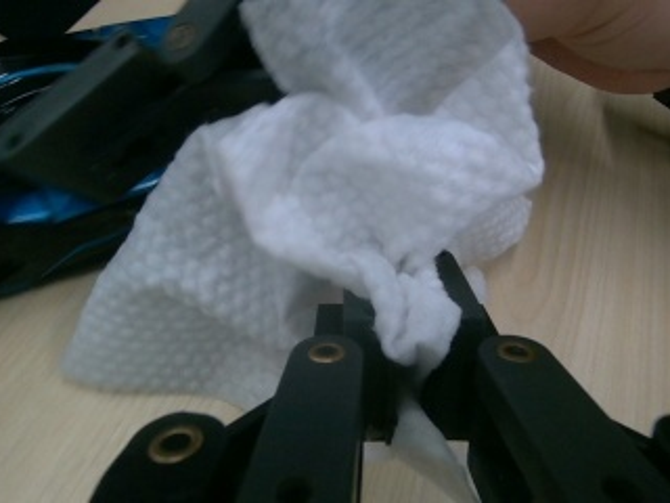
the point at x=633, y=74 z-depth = 14 cm
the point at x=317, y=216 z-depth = 8 cm
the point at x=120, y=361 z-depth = 10 cm
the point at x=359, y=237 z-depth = 8 cm
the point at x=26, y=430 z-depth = 10 cm
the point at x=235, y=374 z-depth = 10 cm
